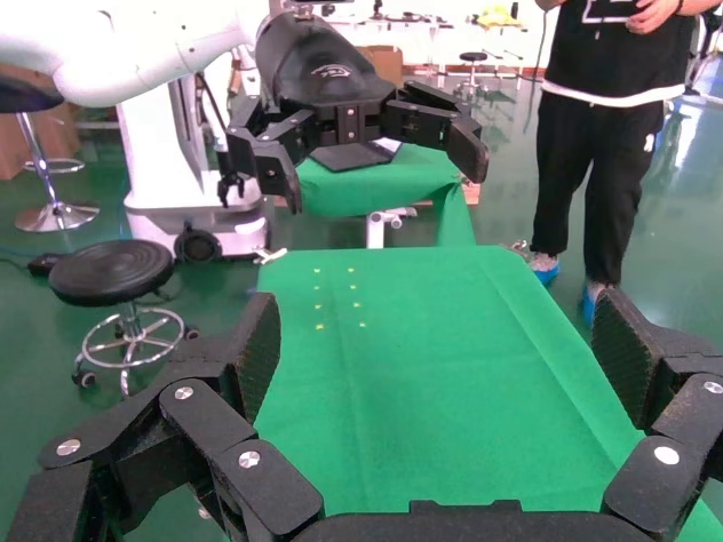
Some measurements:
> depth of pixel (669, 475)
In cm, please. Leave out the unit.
7.3
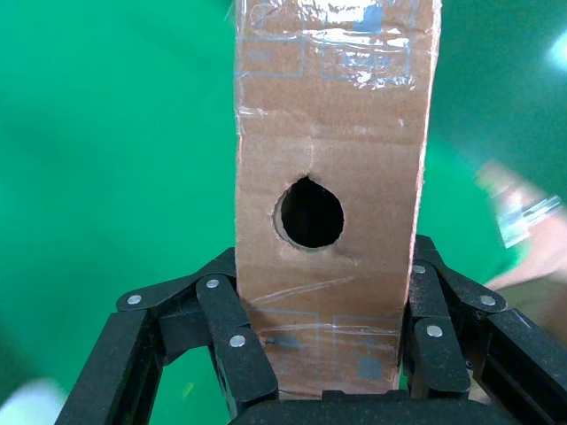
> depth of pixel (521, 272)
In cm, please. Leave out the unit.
41.8
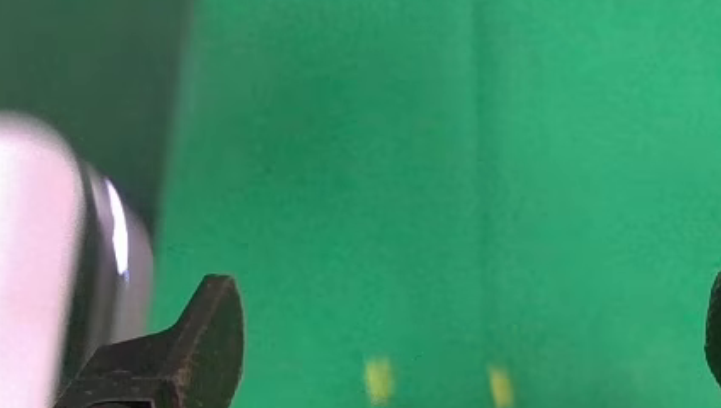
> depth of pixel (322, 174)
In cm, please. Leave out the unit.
41.7
